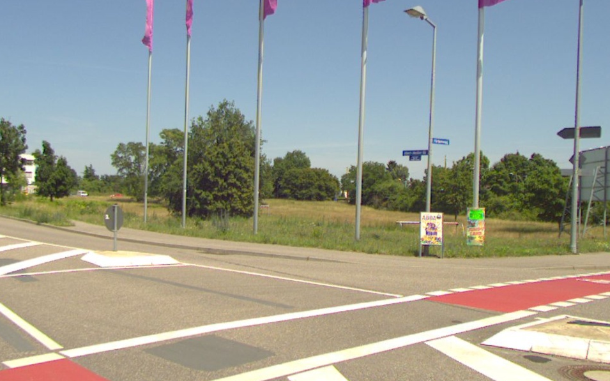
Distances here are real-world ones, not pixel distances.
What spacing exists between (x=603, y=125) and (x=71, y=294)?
1759 cm

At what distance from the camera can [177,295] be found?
9019 mm

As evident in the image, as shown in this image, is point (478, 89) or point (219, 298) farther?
point (478, 89)

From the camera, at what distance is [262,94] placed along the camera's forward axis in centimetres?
2385

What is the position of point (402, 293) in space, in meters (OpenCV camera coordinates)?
(1.52, 1.59, 10.35)

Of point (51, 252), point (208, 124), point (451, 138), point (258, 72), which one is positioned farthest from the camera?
point (208, 124)

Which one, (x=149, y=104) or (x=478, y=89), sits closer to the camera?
(x=478, y=89)

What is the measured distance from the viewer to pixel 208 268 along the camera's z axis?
41.6ft

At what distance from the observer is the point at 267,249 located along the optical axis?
1776 centimetres

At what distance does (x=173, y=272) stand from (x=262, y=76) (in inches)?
521

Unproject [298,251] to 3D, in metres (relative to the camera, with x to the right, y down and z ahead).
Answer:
(-0.21, 1.61, 17.52)

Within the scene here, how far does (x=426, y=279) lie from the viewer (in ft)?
40.5

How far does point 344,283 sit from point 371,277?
1.21 m

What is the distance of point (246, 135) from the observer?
66587 mm

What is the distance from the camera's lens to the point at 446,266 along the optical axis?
51.8ft

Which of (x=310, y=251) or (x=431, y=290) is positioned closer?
(x=431, y=290)

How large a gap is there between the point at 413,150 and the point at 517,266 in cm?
446

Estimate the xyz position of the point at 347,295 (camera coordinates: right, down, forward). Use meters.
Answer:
(0.62, 1.55, 9.80)

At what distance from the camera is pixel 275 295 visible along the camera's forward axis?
950 centimetres

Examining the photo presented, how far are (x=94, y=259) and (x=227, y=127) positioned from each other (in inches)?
2206

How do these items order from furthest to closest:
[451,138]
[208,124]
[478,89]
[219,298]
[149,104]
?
[208,124], [149,104], [478,89], [451,138], [219,298]

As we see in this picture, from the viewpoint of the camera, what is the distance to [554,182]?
67.3 metres

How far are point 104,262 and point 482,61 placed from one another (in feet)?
48.2
